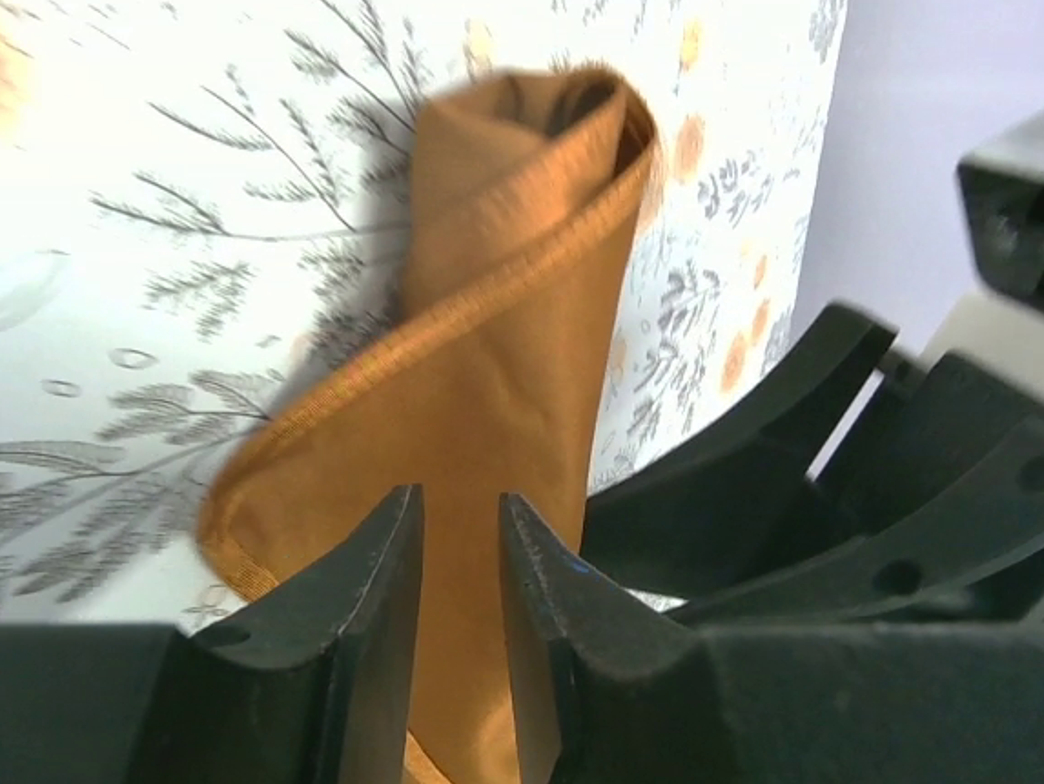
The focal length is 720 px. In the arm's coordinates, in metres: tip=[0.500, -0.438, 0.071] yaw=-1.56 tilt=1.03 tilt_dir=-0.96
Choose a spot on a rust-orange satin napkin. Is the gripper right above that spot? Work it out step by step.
Rust-orange satin napkin: pixel (472, 402)
Spot straight below the gripper: (366, 472)
Offset right in the picture ≈ 0.018 m
Offset up in the picture ≈ 0.015 m
Picture right, in the arm's axes = (cos(yaw), sin(yaw)) = (cos(-1.56), sin(-1.56)) = (0.011, -1.000)
Picture up, in the arm's axes = (-sin(yaw), cos(yaw)) = (1.000, 0.011)
Move = offset right * picture right + offset up * picture up = 0.018 * (0.011, -1.000) + 0.015 * (1.000, 0.011) = (0.015, -0.018) m
Goal = tip + move = (0.500, -0.438) + (0.015, -0.018) = (0.515, -0.456) m
Distance to move = sqrt(0.015^2 + (-0.018)^2) = 0.023 m
Lined up (within 0.02 m)? 0.023 >= 0.02, so no
